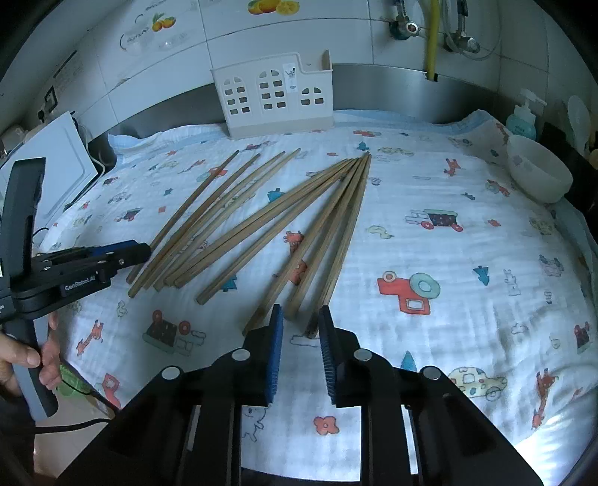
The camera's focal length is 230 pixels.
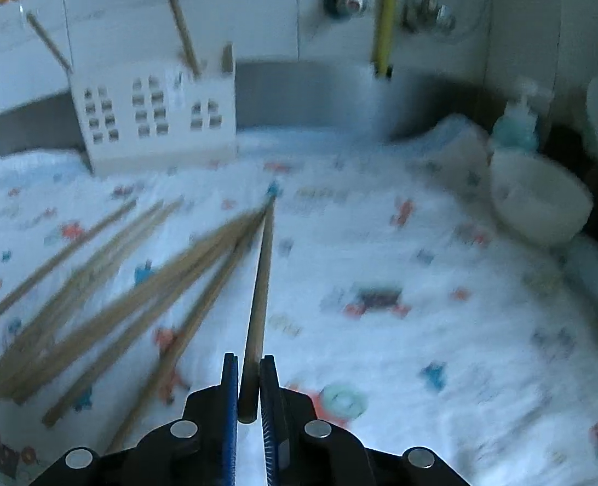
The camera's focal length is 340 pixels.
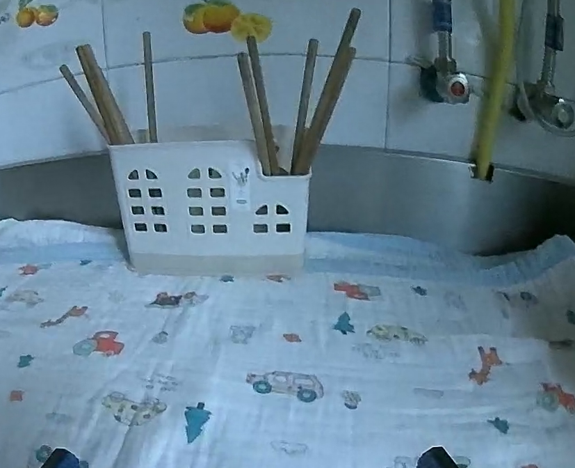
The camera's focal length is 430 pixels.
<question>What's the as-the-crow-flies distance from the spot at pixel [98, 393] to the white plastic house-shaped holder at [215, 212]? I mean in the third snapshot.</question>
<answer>Just about 0.202 m.</answer>
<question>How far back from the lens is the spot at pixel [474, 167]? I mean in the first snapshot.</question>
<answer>That's 0.235 m.</answer>
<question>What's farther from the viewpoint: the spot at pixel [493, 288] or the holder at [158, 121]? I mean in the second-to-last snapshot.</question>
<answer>The holder at [158, 121] is the more distant one.</answer>
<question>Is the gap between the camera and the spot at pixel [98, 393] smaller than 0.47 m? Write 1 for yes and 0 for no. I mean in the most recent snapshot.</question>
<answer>1</answer>
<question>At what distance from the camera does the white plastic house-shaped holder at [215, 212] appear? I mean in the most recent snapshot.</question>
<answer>About 0.408 m.</answer>
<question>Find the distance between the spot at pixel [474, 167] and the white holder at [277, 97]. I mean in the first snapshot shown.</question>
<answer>It's about 0.315 m.</answer>
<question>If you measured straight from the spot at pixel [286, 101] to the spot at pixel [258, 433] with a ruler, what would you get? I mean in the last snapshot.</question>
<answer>My estimate is 0.367 m.</answer>
